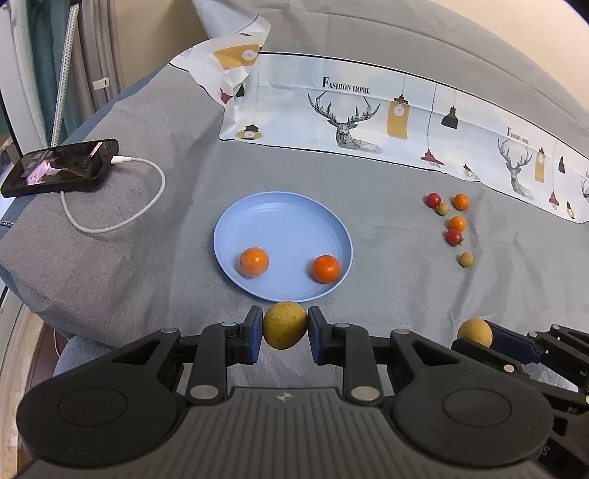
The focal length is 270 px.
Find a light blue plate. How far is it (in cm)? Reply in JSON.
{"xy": [280, 217], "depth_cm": 42.8}
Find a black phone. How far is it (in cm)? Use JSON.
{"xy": [59, 168], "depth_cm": 21.2}
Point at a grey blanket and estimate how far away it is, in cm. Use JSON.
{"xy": [177, 228], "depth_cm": 38.1}
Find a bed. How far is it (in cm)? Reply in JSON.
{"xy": [387, 44], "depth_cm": 52.0}
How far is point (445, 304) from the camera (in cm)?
37.0
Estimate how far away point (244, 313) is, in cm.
32.8
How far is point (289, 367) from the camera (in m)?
0.298
